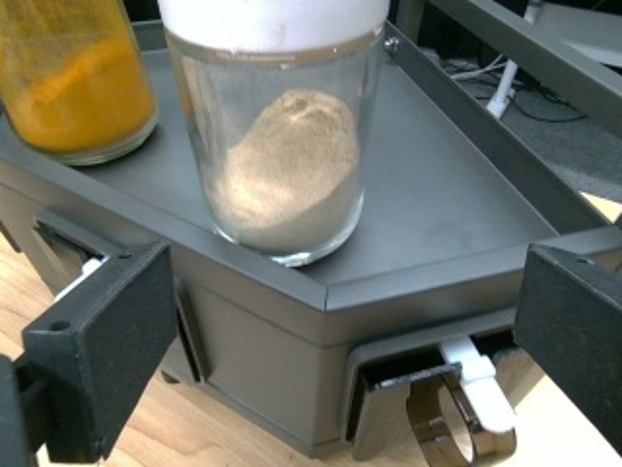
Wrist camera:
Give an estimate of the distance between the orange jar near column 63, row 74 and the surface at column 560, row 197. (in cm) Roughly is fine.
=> 20cm
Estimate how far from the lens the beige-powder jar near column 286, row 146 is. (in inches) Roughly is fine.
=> 4in
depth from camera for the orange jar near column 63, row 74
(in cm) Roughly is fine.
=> 16cm
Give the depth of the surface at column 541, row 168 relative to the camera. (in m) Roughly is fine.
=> 0.18m
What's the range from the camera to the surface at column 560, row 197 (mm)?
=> 170mm
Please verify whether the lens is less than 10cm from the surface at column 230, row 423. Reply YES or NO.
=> NO
